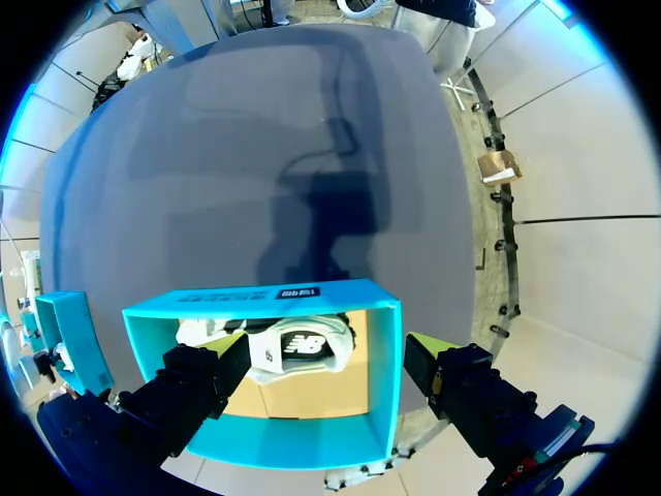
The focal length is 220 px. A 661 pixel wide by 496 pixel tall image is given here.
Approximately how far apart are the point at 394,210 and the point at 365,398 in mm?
367

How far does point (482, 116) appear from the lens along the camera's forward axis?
116.9cm

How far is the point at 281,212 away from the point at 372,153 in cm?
18.8

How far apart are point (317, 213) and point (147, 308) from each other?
0.977 ft

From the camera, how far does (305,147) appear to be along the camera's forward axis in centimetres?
34.3

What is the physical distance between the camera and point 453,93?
3.743 feet

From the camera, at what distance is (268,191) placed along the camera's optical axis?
0.342m

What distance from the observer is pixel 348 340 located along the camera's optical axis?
0.265 metres

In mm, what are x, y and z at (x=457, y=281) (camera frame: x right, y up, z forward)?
(249, -56, 371)

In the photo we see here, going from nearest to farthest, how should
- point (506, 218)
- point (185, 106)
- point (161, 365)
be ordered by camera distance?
point (161, 365) → point (185, 106) → point (506, 218)

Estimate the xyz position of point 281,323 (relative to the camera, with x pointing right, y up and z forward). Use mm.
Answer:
(-61, -92, 267)

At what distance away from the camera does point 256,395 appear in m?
0.350

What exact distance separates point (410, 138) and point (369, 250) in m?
0.230

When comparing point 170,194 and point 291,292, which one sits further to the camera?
point 170,194

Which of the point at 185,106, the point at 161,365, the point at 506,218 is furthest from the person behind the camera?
the point at 506,218

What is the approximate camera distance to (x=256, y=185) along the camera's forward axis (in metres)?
0.341

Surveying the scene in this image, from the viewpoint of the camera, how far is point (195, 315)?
205mm

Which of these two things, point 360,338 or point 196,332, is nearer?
point 196,332

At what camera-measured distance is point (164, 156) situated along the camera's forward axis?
1.062ft

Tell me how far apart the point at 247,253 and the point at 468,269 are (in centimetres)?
41.5

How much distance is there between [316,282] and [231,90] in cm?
42.4

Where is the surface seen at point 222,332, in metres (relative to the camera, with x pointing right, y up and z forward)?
(-0.152, -0.114, 0.272)

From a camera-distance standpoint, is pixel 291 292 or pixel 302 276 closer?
pixel 291 292
